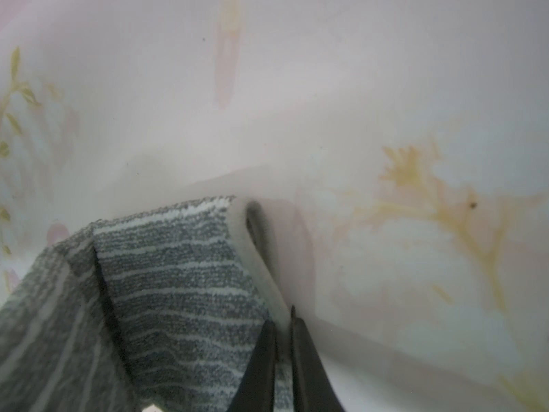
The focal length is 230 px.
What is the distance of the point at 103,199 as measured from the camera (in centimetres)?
15.6

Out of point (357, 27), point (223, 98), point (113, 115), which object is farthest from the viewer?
point (113, 115)

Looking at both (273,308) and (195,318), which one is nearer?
(273,308)

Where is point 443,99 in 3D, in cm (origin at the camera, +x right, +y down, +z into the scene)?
(4.7, -2.7, 6.2)

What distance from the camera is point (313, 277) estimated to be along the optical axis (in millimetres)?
92

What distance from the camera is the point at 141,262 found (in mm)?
115

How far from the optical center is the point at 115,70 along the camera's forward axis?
0.413 ft

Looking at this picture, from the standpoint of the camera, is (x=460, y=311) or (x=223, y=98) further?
(x=223, y=98)

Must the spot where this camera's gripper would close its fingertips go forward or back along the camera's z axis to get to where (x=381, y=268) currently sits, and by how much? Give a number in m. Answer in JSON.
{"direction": "back", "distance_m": 0.017}

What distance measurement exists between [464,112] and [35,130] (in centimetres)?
27.4

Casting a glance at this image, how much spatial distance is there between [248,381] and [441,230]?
69 mm

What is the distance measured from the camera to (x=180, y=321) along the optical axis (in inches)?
4.50

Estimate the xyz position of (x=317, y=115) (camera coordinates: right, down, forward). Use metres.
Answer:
(0.015, -0.029, 0.079)

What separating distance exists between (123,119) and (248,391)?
0.137 metres

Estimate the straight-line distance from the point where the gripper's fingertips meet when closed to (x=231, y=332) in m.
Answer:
0.022

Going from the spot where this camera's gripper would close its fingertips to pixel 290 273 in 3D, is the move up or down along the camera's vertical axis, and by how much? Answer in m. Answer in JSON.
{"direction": "up", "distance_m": 0.023}

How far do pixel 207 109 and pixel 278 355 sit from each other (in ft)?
0.321

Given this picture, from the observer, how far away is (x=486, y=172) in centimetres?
6.0

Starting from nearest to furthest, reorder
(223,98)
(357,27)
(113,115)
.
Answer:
(357,27), (223,98), (113,115)

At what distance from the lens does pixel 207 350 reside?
0.110 metres

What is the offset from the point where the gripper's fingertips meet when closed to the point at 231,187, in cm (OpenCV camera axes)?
(-2.2, -5.7, 0.7)

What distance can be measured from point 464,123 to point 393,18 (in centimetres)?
3.4

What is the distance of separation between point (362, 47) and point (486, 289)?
76 millimetres

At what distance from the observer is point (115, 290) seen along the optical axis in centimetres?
12.7

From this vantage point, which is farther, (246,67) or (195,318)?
(195,318)

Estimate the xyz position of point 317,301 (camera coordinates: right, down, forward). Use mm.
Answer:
(18, 36, 93)

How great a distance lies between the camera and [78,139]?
0.158 meters
